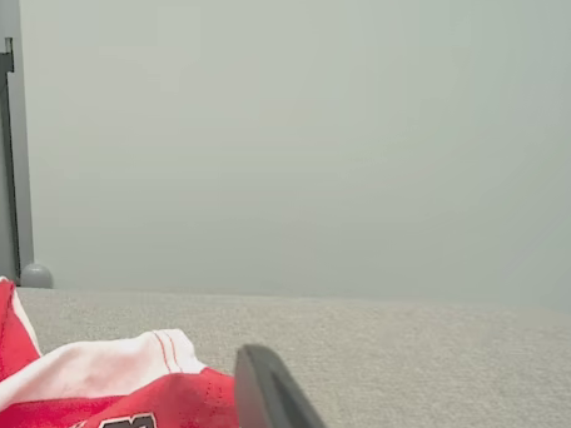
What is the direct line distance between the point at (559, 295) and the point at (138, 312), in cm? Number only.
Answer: 62.0
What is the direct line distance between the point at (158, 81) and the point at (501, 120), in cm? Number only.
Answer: 36.5
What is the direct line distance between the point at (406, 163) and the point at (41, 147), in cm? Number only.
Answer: 40.5
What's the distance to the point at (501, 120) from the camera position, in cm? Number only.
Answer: 76.4
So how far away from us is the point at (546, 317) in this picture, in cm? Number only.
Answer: 46.9
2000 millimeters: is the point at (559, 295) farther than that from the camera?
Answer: No.
